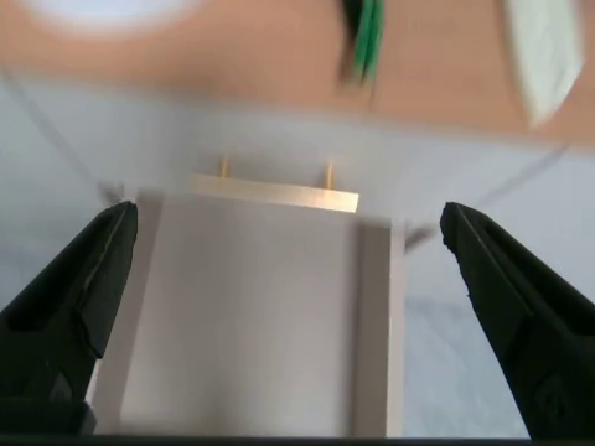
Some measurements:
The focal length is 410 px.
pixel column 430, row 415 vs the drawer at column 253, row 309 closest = drawer at column 253, row 309
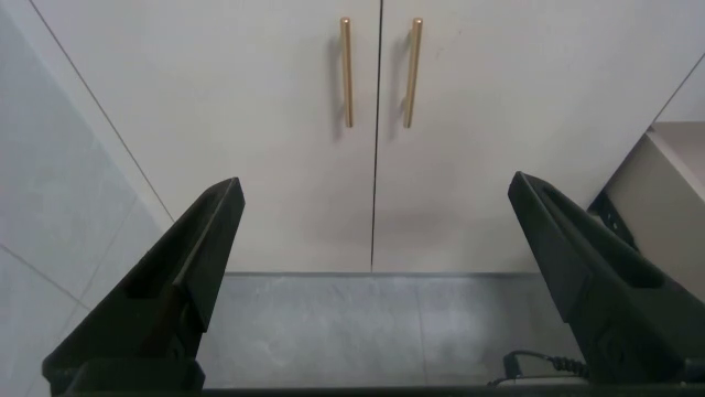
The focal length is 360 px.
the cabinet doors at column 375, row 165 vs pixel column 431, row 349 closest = cabinet doors at column 375, row 165
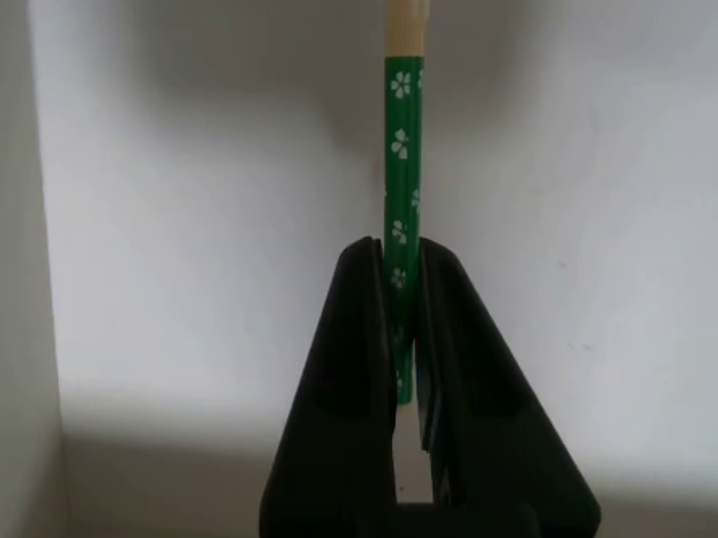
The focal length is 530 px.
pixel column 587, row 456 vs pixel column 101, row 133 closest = pixel column 101, row 133
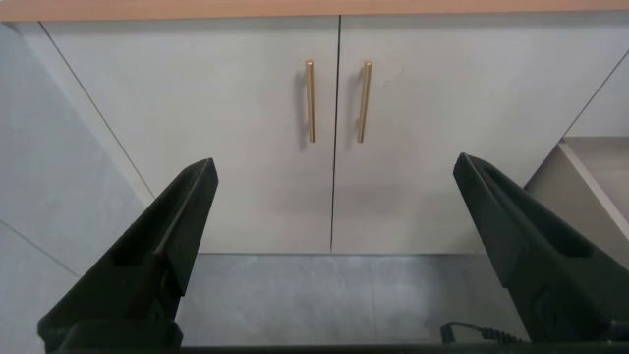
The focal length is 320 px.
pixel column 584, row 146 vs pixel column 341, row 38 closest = pixel column 341, row 38
